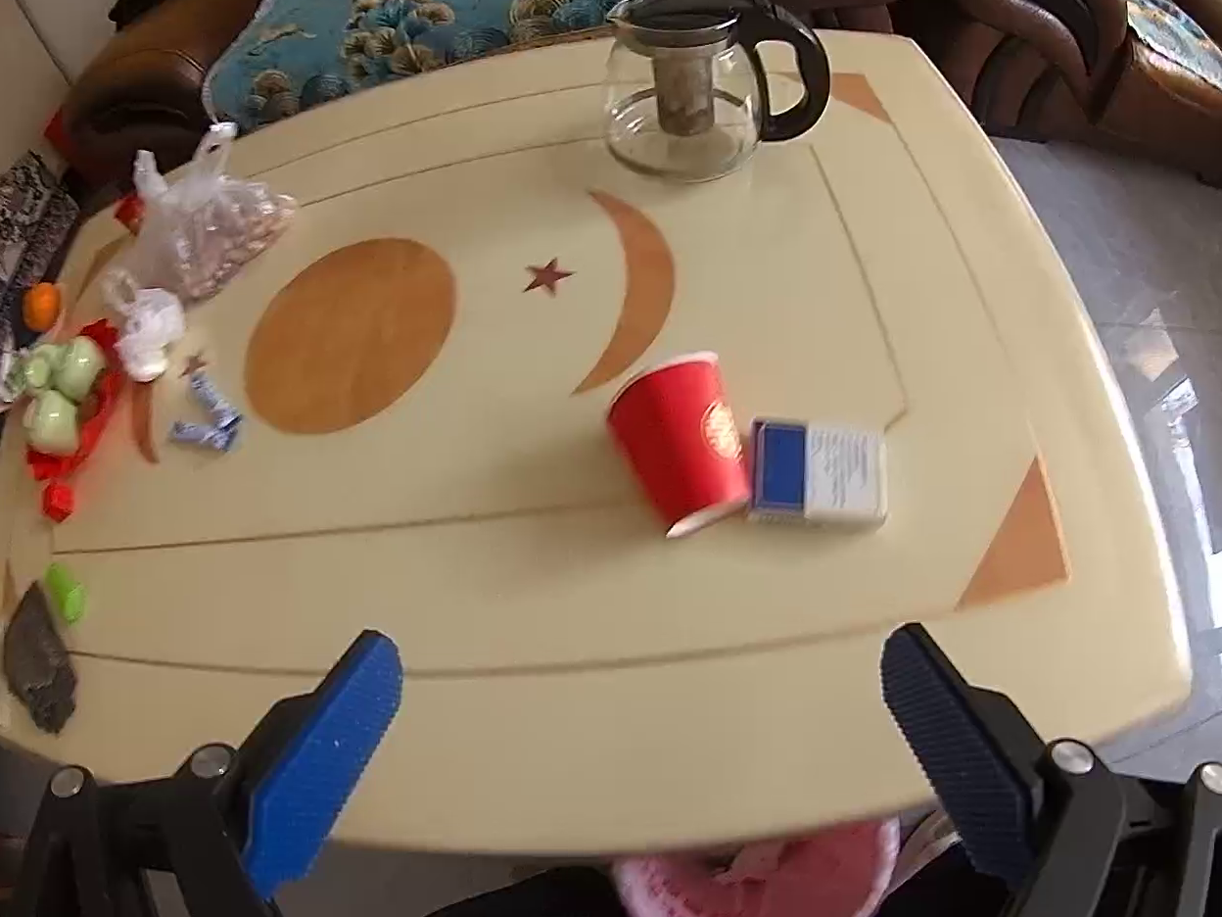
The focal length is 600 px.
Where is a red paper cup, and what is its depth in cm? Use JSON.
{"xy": [671, 419], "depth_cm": 32.9}
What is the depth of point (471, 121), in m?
0.537
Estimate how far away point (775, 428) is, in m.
0.368
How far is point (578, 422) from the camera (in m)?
0.402
